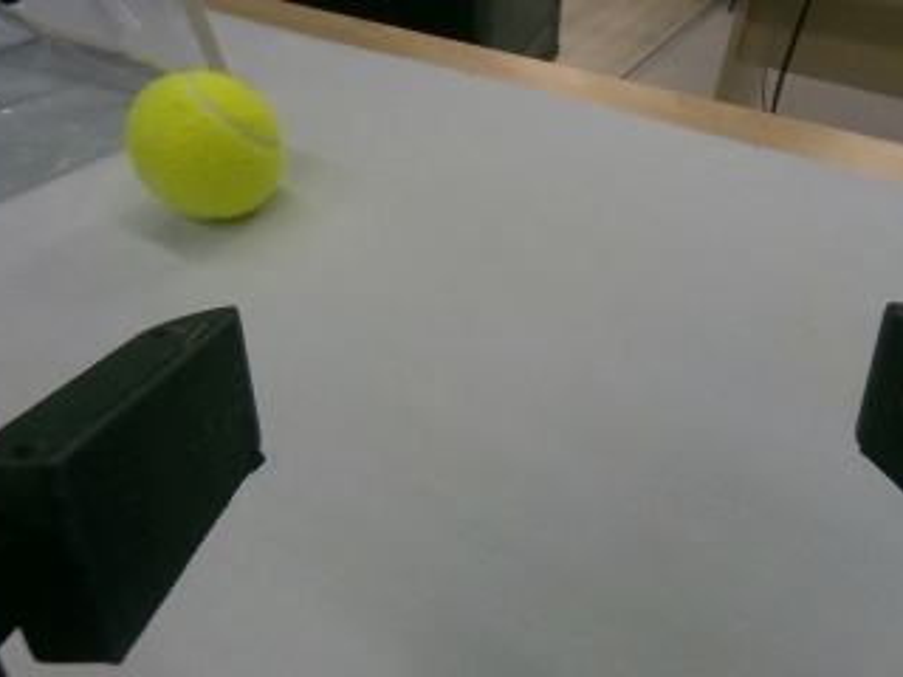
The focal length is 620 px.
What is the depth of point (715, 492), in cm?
19.8
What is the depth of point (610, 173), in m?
0.34
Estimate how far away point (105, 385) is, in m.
0.07
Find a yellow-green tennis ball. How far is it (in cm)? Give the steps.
Pixel: (204, 145)
Edges: (155, 194), (254, 94)
Apparent size = √((254 - 155)² + (194 - 94)²) = 141 px
Physical size ≈ 6.3 cm
Depth = focal length · physical size / apparent size = 620 · 6.3 / 141 = 27.7 cm
